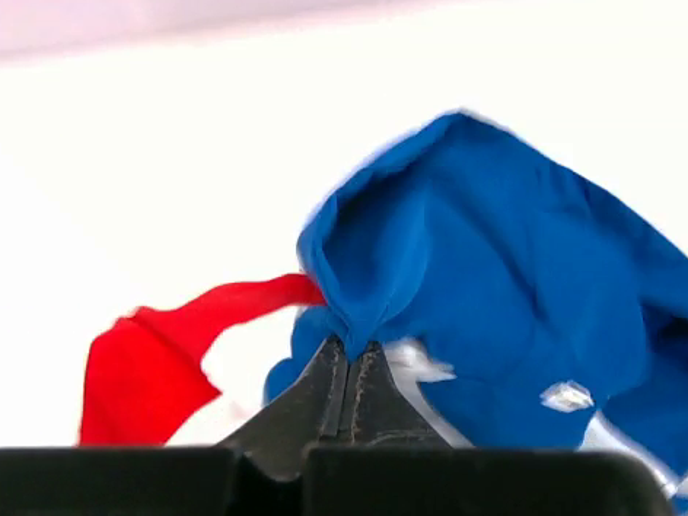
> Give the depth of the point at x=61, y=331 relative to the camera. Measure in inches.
14.6 inches.
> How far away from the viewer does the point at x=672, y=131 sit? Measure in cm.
42.6 centimetres.
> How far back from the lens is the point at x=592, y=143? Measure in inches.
16.5 inches.
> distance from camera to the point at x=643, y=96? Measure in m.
0.431 metres.
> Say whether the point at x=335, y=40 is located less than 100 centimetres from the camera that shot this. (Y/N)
Y.
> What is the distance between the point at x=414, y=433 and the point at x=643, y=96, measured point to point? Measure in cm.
43.8 centimetres.
